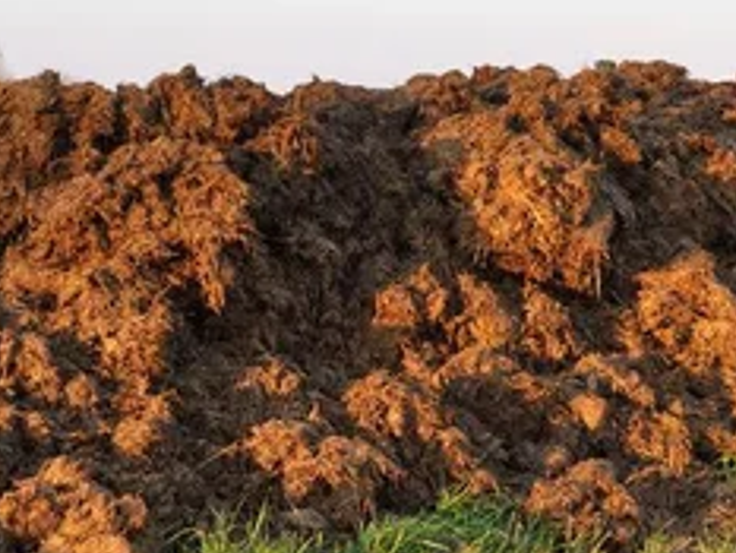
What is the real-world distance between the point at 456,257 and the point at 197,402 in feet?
5.59

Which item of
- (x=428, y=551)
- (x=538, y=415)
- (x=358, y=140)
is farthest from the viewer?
(x=358, y=140)

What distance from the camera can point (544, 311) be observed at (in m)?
7.01

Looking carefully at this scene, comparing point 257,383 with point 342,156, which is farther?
point 342,156

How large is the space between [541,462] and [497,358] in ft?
1.96

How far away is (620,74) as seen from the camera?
33.1 feet

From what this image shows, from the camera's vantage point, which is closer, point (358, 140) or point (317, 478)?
point (317, 478)

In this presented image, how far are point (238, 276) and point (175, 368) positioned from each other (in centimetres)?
55

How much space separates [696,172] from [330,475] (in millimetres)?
3374

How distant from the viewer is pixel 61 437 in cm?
570

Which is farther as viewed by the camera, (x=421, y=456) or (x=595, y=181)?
(x=595, y=181)

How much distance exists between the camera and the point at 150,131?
7.41m

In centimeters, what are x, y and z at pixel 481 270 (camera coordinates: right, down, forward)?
(50, -3, 728)

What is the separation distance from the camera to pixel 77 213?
6694 millimetres

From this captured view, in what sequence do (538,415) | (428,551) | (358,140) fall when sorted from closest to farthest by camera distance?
(428,551) → (538,415) → (358,140)

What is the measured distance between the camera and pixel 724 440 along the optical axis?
21.4 ft

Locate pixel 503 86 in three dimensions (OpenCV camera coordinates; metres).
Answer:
(0.76, -1.07, 9.30)

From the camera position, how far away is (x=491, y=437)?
20.7 ft

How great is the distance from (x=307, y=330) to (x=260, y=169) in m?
0.78

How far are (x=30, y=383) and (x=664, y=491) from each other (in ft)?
7.83

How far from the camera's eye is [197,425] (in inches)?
235

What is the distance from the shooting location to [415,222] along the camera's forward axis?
24.1ft

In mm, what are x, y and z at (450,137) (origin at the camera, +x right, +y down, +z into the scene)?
(397, -673, 7981)
